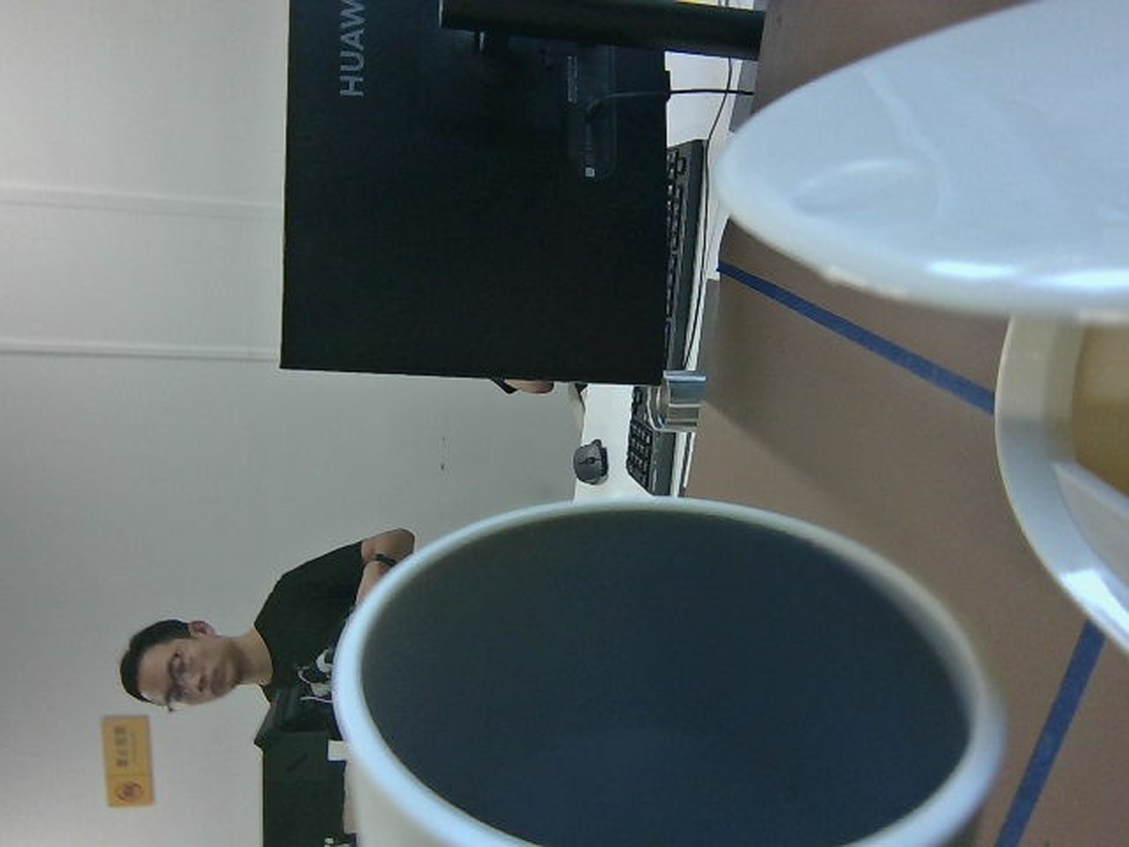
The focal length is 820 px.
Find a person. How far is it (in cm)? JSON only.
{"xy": [193, 662], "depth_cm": 187.1}
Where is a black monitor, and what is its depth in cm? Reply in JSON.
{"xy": [478, 196], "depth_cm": 66.2}
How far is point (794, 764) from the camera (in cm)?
14.1
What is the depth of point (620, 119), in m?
0.70
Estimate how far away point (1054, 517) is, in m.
0.18
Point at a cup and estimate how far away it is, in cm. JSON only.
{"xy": [671, 690], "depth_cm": 14.8}
